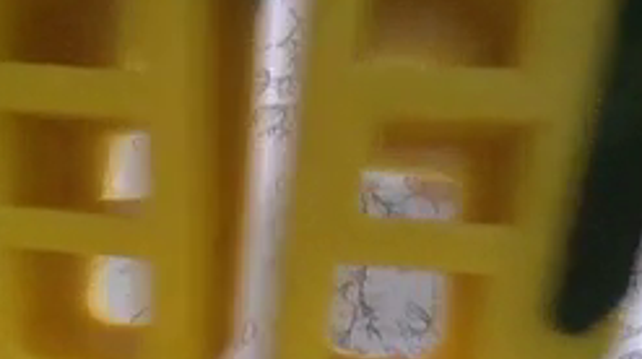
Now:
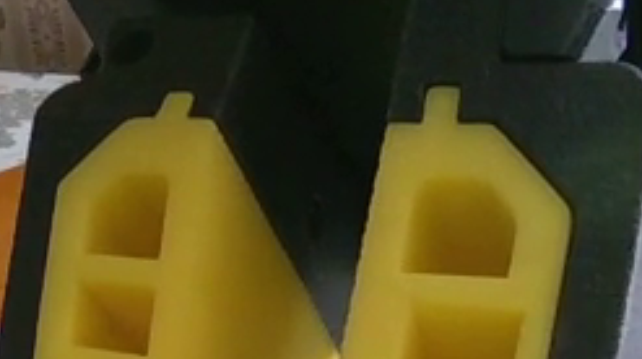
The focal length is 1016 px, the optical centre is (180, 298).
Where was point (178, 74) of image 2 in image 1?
moved
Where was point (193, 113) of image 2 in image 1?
moved
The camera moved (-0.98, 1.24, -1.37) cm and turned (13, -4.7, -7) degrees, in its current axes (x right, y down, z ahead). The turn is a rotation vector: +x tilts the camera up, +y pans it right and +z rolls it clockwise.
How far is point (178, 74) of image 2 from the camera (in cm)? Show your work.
Match in image 1: it moved, so can't triangulate
Depth by eye ≈ 12.0 cm
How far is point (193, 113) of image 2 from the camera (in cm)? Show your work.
Match in image 1: it moved, so can't triangulate
Depth by eye ≈ 11.6 cm
